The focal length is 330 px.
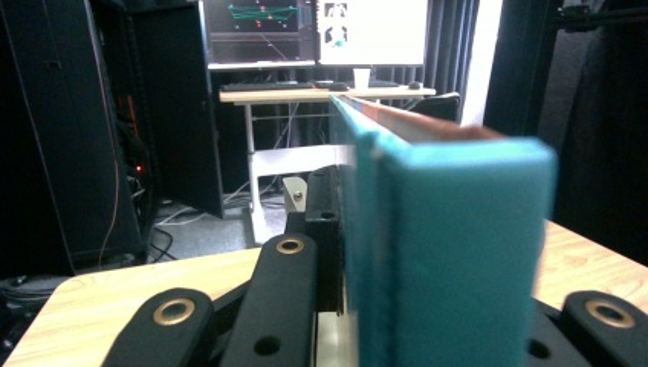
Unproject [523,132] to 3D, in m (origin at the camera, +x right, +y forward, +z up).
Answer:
(0.834, 1.382, 0.218)

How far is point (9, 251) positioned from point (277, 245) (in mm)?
1539

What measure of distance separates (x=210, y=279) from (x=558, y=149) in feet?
5.004

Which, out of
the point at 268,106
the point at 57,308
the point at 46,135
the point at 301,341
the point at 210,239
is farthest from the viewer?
the point at 268,106

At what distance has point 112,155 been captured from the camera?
123.0cm

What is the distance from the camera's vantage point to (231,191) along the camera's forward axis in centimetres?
202.5

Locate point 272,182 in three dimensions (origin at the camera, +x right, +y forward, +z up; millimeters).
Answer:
(-347, 2248, 10)

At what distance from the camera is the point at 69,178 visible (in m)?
1.223

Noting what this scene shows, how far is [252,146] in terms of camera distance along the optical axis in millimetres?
1823

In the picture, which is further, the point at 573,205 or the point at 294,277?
the point at 573,205

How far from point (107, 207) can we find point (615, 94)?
6.380 ft

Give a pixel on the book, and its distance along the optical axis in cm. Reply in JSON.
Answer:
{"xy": [451, 253], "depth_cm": 3.9}

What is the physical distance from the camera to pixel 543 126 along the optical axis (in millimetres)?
1417

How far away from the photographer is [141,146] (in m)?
1.782

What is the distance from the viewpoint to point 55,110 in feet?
3.769

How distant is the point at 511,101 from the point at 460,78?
105.2 centimetres

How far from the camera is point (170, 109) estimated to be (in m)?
1.683

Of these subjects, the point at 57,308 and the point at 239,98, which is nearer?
the point at 57,308
